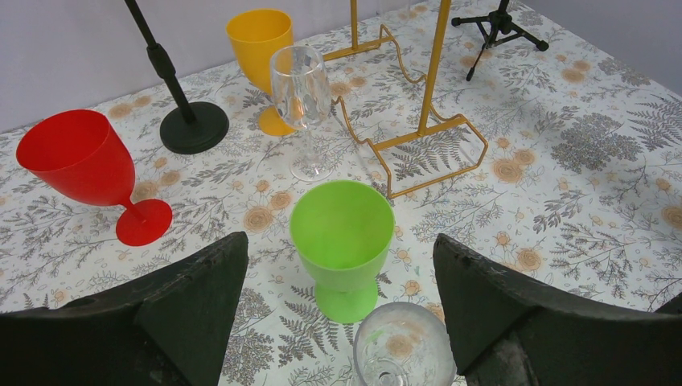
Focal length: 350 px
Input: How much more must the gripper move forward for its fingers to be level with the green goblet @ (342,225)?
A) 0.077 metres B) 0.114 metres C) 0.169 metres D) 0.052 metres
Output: B
